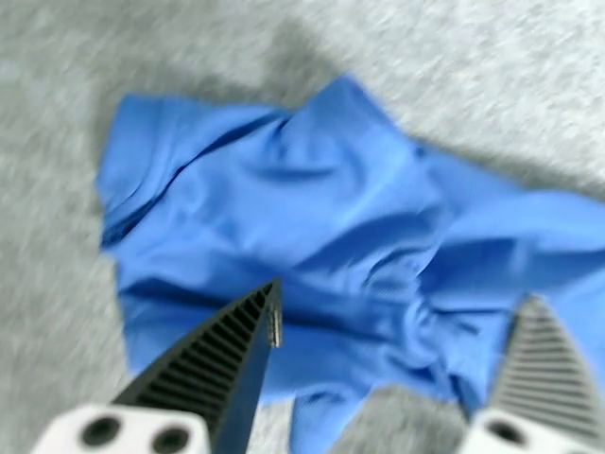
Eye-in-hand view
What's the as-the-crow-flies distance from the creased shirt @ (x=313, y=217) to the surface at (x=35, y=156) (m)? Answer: 0.139 meters
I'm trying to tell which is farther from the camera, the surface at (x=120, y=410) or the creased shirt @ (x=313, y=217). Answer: The creased shirt @ (x=313, y=217)
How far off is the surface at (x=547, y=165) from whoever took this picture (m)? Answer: 0.217 meters
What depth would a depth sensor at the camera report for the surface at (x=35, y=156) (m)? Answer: 0.209 meters
